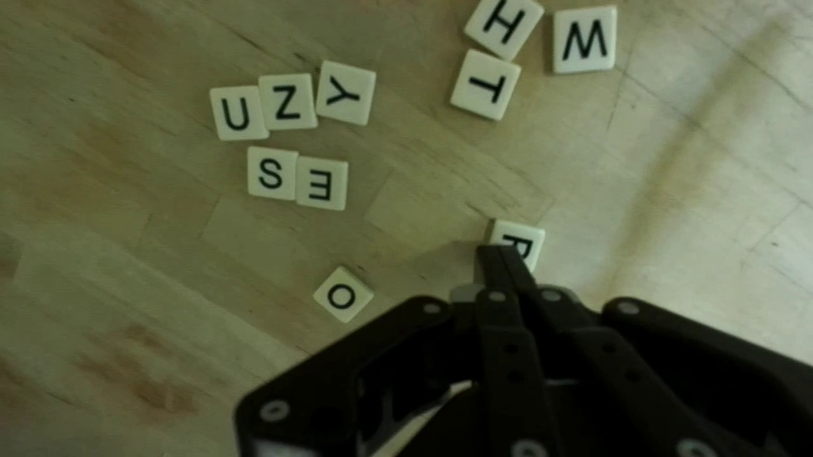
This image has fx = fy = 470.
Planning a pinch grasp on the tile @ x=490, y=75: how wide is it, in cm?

2 centimetres

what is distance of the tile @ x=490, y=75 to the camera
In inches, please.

6 inches

